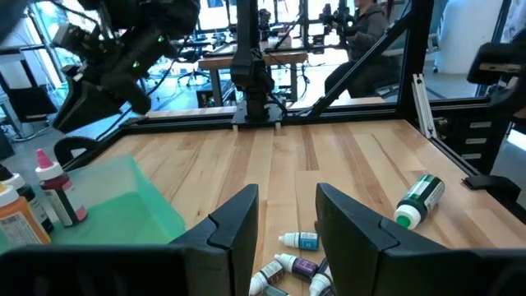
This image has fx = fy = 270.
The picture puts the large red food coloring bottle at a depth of 36.2 centimeters.
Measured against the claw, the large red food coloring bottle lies left.
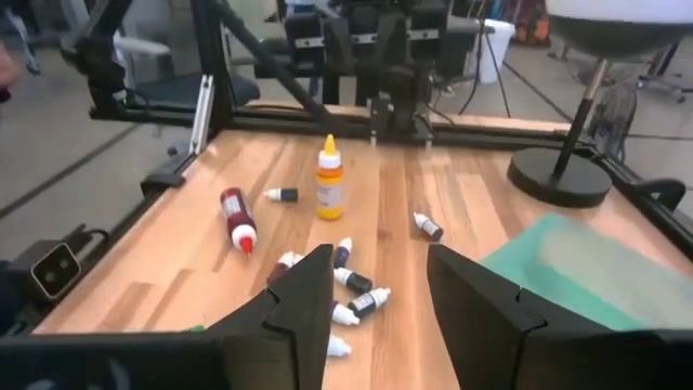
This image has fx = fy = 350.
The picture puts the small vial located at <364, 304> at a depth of 34.8 centimeters.
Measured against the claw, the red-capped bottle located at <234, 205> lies left.
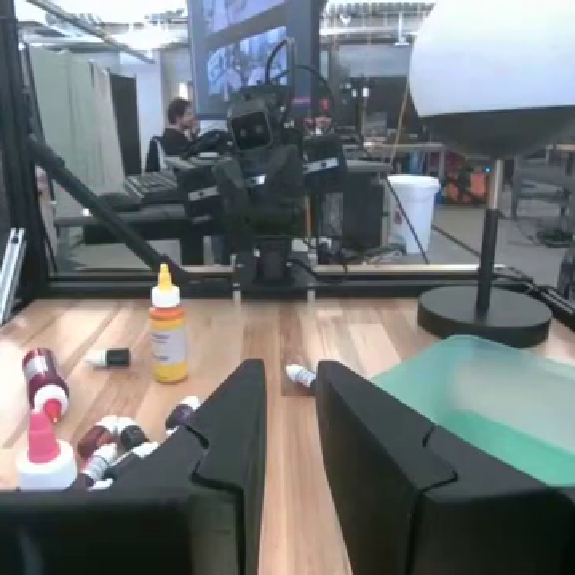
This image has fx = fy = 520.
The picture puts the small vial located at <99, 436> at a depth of 40.8 centimeters.
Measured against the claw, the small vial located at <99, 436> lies left.
